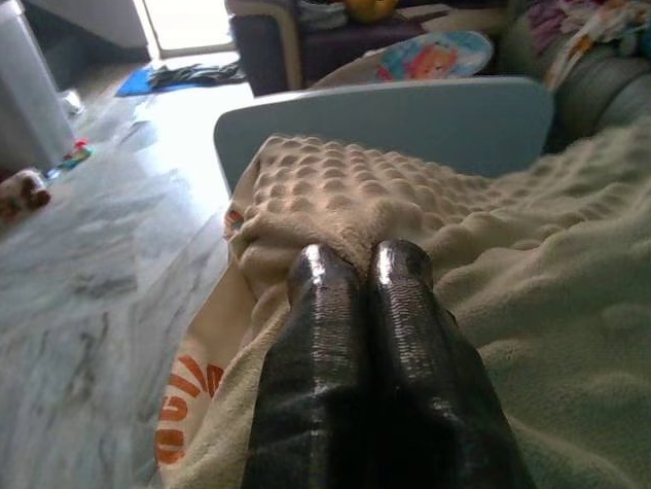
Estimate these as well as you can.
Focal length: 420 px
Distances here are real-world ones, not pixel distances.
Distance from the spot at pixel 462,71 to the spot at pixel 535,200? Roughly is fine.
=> 50 inches
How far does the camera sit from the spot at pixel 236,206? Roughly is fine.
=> 8 inches
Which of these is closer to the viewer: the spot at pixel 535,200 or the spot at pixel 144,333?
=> The spot at pixel 535,200
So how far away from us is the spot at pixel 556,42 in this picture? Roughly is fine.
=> 45 inches
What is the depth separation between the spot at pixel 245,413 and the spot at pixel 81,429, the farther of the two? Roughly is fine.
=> 31 inches
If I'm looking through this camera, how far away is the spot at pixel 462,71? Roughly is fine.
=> 51 inches
